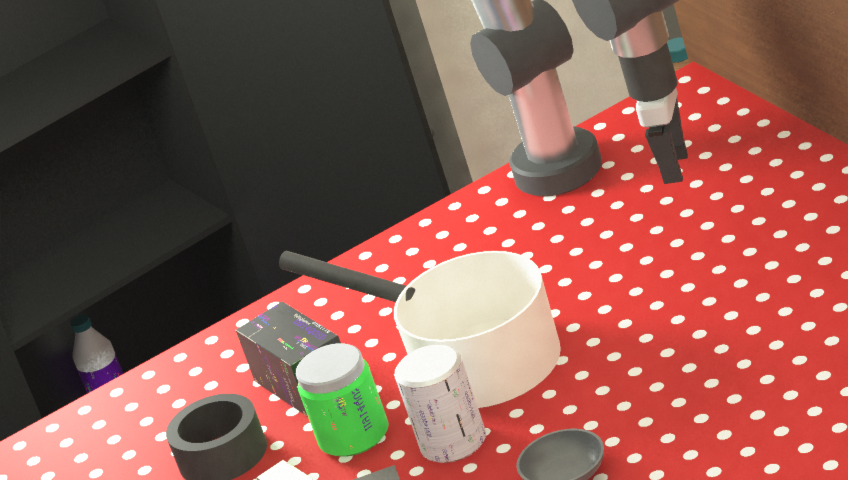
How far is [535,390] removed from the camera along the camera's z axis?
10.932 ft

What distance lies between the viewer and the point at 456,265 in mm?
3427

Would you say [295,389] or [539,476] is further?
[295,389]

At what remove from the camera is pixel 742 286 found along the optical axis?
3390 mm

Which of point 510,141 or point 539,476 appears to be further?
point 510,141

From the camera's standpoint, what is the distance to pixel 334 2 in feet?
13.834

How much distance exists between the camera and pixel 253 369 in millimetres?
3483

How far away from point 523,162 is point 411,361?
20.04 inches

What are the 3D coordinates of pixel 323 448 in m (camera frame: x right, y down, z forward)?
(-0.111, 0.230, 3.330)

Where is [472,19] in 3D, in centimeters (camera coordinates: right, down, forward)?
(6.9, -31.3, 429.7)

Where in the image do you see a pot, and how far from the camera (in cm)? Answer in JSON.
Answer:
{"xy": [466, 311], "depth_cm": 345.6}

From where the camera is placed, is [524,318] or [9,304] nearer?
[524,318]

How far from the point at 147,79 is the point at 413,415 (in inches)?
57.65

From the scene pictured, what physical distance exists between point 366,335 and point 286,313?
4.36 inches

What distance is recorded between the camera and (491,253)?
11.200 feet

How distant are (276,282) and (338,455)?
52.25 inches

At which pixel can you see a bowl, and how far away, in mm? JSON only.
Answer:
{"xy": [561, 456], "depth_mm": 3208}

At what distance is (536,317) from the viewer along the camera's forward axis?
130.54 inches

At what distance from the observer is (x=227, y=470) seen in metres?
3.343
